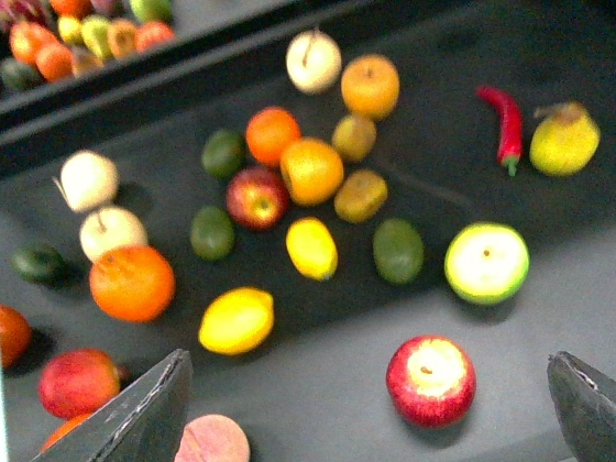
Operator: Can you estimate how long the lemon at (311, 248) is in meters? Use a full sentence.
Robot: Taking its longest dimension, the lemon at (311, 248) measures about 0.088 m.
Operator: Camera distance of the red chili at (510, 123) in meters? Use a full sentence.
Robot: From the viewpoint of this photo, the red chili at (510, 123) is 0.614 m away.
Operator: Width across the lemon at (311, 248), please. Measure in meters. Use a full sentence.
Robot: To fit around the lemon at (311, 248), the fingers should spread 0.060 m.
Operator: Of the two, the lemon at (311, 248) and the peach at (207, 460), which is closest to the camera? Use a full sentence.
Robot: Between the lemon at (311, 248) and the peach at (207, 460), the lens is nearest to the peach.
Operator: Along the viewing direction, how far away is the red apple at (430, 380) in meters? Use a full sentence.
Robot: The red apple at (430, 380) sits 0.408 m from the camera.
